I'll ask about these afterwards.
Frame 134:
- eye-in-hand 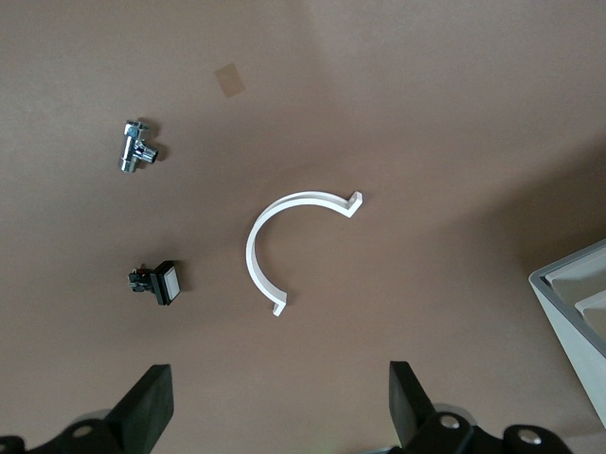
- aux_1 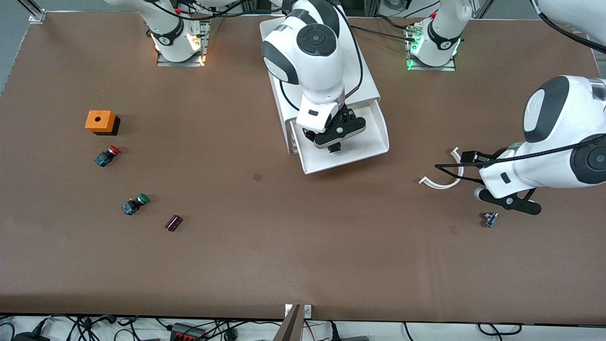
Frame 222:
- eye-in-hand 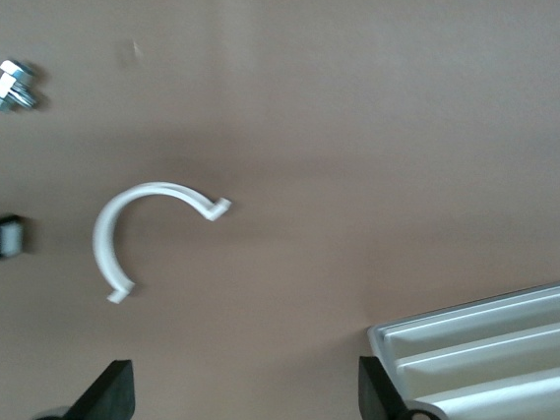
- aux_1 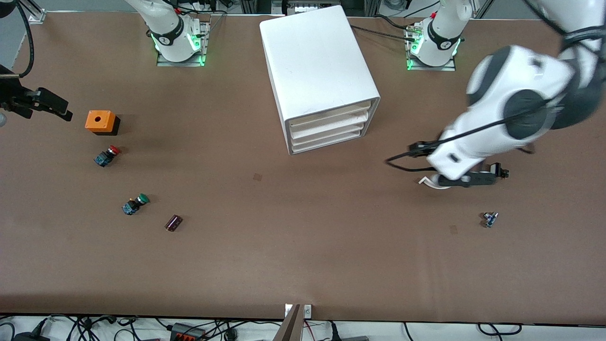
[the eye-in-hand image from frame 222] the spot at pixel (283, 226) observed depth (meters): 0.473
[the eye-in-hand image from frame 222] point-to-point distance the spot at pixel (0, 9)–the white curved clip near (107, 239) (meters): 0.269
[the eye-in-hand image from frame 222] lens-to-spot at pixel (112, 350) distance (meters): 0.526
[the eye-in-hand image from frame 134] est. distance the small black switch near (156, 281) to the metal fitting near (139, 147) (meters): 0.165
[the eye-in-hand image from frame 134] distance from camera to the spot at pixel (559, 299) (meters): 0.437
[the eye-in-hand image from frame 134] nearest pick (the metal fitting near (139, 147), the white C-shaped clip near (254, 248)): metal fitting
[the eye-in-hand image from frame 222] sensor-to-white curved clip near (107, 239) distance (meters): 0.468
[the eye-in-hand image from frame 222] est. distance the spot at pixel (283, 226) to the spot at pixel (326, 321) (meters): 0.149
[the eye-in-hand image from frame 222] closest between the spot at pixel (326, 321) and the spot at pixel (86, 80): spot at pixel (86, 80)
